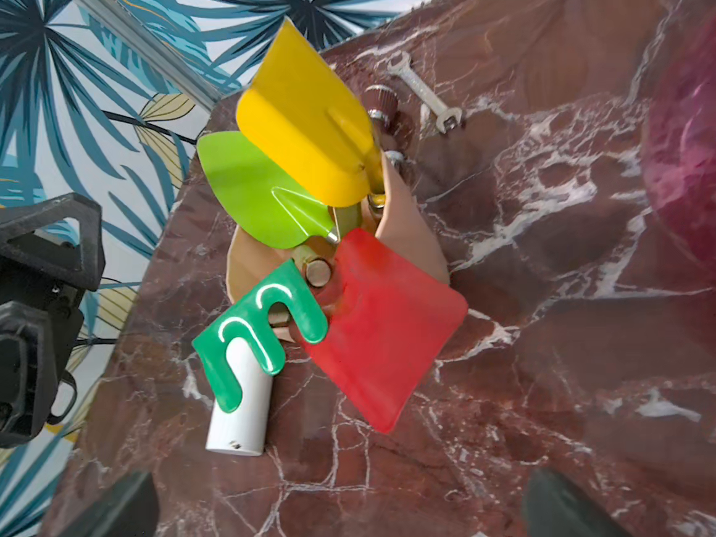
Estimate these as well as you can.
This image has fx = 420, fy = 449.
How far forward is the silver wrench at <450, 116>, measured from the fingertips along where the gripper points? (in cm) The silver wrench at <450, 116>: 34.3 centimetres.
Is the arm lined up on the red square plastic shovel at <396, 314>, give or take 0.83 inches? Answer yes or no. no
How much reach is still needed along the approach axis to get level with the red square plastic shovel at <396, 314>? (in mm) Estimated 104 millimetres.
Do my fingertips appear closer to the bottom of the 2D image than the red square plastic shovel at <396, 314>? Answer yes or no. Yes.
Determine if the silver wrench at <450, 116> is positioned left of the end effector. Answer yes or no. no
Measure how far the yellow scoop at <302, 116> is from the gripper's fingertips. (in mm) 156 millimetres away.
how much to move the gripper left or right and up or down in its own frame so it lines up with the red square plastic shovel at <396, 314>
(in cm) It's 2.6 centimetres to the right and 2.6 centimetres down in the gripper's frame.
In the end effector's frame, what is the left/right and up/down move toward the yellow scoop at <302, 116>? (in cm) The alignment correction needed for the yellow scoop at <302, 116> in the gripper's frame is 2.0 centimetres to the left and 5.3 centimetres up.
